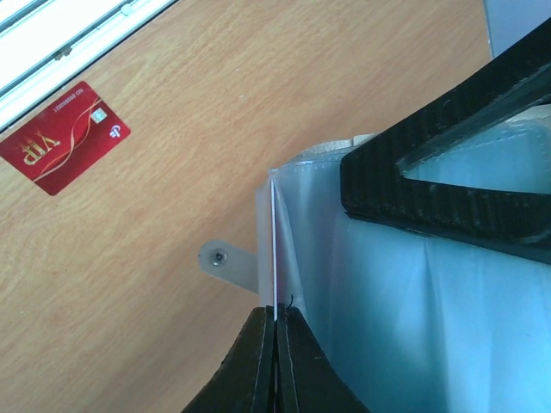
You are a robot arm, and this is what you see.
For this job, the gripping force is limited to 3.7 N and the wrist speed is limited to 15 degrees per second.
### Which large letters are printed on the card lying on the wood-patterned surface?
VIP

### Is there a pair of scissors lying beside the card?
No, there is not.

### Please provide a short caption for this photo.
A dark gripper works beside a light blue plastic item, with a card lying nearby.

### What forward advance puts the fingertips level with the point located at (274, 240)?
16 mm from the fingertips.

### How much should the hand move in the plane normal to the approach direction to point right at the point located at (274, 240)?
0 mm to the left and 18 mm up, then it's aligned.

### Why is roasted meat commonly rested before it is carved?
Resting allows the meat to retain more of its juices when it is carved.

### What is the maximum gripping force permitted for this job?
The maximum permitted gripping force is 3.7 N.

